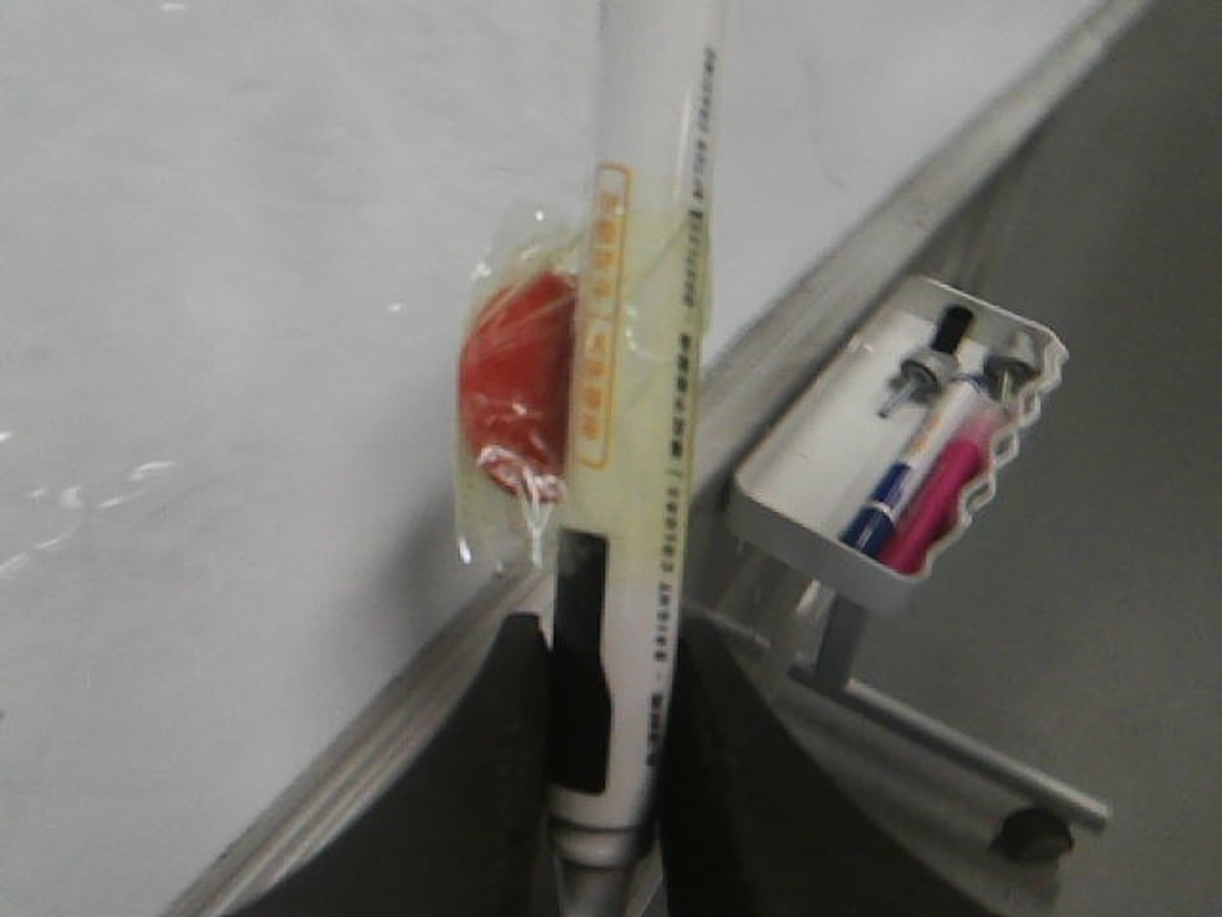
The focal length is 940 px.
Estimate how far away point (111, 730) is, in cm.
12.8
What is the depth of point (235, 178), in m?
0.15
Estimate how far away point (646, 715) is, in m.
0.10
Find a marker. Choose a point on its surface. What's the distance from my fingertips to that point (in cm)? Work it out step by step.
Where the fingertips would meet: at (608, 688), depth ≈ 11.6 cm
Marker: at (642, 297), depth ≈ 9.9 cm
Ahead = object depth − fingertip depth = 9.9 − 11.6 = -1.7 cm
Right of the fingertips ≈ 0.4 cm
Down from the fingertips ≈ -4.6 cm
Distance = √(ahead² + right² + down²) = √((-1.7)² + 0.4² + (-4.6)²) = 4.9 cm
